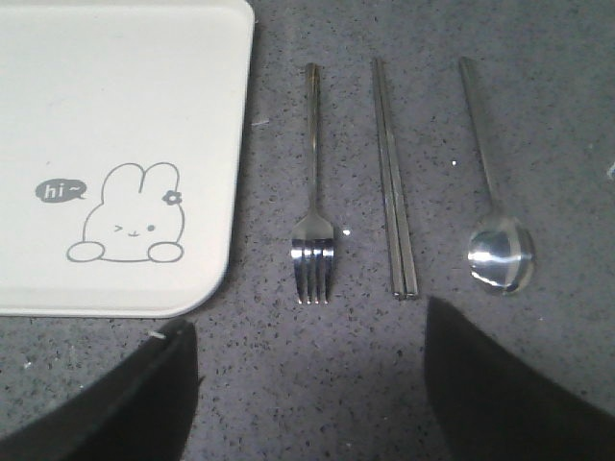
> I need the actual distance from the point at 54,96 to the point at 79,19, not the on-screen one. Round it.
8 cm
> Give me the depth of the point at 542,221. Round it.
28 cm
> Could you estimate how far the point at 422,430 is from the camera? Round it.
23 cm
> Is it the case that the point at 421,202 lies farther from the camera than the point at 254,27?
Nope
